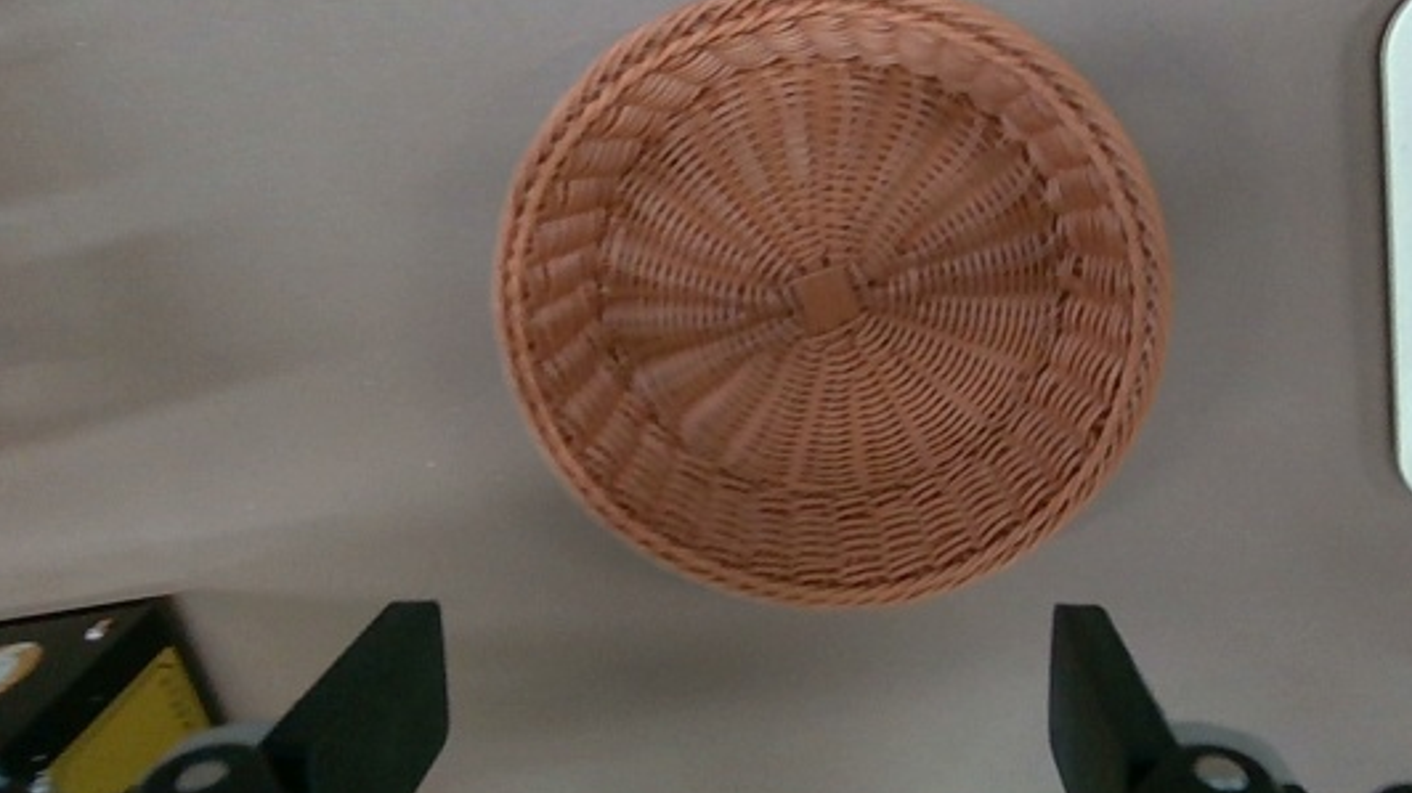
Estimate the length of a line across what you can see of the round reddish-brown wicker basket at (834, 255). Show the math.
Real size ≈ 28.6 cm
Edge pixels: (497, 290), (1166, 290)
Size in pixels = 1166 - 497 = 669 px
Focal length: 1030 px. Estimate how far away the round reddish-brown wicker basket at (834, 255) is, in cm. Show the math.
Depth = focal length × real size / size in pixels = 1030 × 28.6 / 669 = 44.0 cm
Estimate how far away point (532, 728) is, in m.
0.589
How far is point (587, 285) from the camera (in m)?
0.485
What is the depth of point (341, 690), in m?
0.121
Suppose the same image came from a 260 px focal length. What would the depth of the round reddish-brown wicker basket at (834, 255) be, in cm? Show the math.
Depth = focal length × real size / size in pixels = 260 × 28.6 / 669 = 11.1 cm
